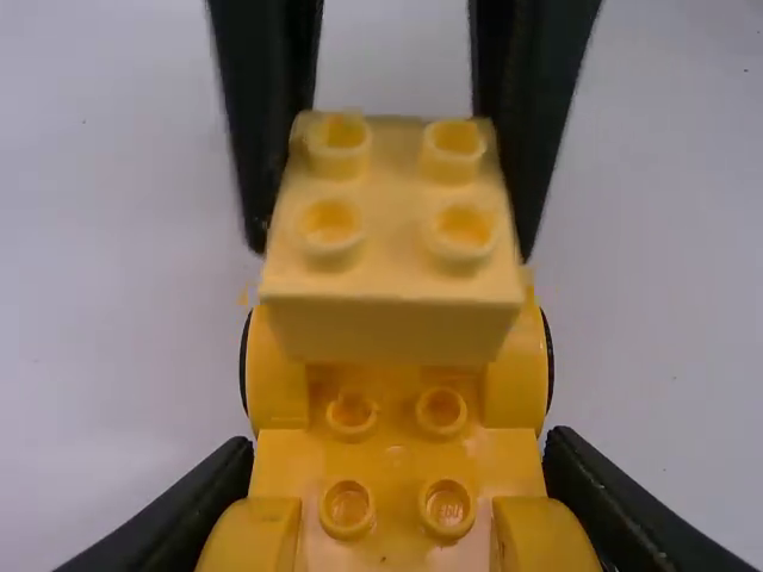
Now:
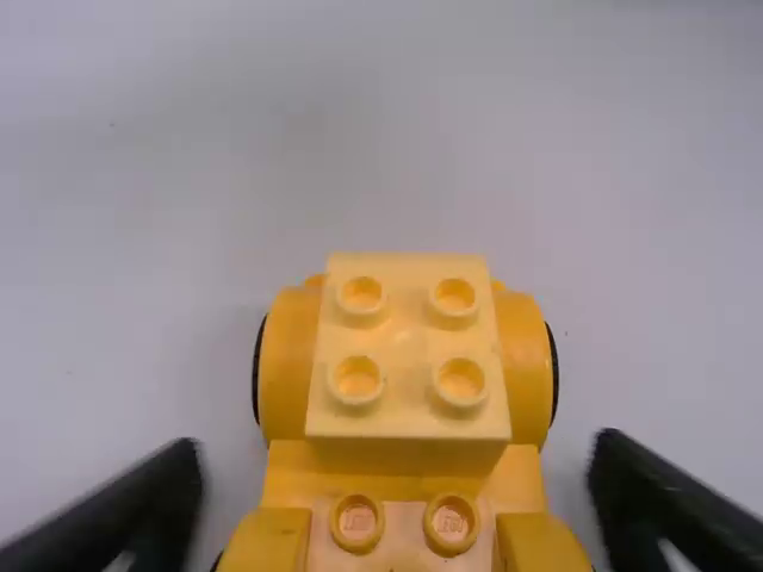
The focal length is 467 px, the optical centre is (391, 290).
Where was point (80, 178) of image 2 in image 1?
[53, 173]
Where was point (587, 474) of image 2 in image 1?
on the gripper
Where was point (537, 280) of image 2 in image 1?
hidden
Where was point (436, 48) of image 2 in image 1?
[409, 35]
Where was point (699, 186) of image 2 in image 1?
[669, 158]
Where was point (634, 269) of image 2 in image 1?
[604, 240]
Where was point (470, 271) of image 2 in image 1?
moved
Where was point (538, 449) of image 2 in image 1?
moved
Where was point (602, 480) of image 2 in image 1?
on the gripper
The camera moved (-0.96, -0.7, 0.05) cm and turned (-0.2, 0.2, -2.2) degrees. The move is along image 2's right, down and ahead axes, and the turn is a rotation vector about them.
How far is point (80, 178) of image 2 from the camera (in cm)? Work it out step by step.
Match in image 1: (53, 173)
Lens distortion: small
With the camera's turn undone = (53, 173) rotated by (0.2, -0.2, 2.2) degrees = (55, 158)
Disparity in x = 55 - 80 = -25 px
Pixels from centre = 55 - 391 = -336 px
Depth = (focal length * move right - pixels from centre * move ahead) / disparity = (467 * (-0.96) - (-336) * 0.05) / (-25) = (-448.32 - (-16.8)) / (-25) = -431.52 / (-25) = 17.3 cm
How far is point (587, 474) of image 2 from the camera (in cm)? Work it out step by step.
Match in image 1: it moves with the camera, so can't triangulate
Depth ≈ 7.6 cm
